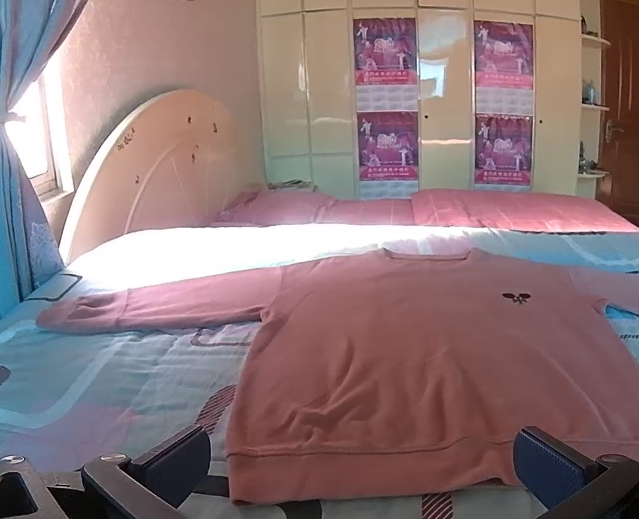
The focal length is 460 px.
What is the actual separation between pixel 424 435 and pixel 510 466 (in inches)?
3.46

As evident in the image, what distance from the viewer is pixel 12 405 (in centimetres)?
45.8

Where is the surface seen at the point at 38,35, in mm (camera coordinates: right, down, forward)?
(-582, -475, 727)

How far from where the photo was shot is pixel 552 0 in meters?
2.437

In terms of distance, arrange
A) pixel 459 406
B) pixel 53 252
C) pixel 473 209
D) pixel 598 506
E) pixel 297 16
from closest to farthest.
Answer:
pixel 598 506, pixel 459 406, pixel 53 252, pixel 473 209, pixel 297 16

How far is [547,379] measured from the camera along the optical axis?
1.471 ft

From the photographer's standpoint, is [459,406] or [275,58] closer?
[459,406]

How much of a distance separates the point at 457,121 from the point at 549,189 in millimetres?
825

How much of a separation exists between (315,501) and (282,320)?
0.320 meters

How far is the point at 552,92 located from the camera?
2.702 metres

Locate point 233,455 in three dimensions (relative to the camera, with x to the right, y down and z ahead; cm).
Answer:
(-8.1, 17.3, 38.0)

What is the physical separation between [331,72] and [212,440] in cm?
283.7

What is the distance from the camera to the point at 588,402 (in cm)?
40.1

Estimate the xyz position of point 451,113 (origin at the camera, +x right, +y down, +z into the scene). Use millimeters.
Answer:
(849, -993, 2865)

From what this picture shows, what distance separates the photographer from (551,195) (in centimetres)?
227.6

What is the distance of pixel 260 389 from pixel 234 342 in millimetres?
124

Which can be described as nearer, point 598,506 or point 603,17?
point 598,506

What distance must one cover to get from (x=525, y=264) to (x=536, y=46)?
256.3 centimetres

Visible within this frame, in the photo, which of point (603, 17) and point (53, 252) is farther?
point (603, 17)

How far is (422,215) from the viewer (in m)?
2.009

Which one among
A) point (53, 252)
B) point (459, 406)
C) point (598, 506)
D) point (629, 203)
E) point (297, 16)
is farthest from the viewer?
point (629, 203)

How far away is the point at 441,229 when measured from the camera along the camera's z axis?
3.239ft

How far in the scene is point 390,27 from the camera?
2697 mm
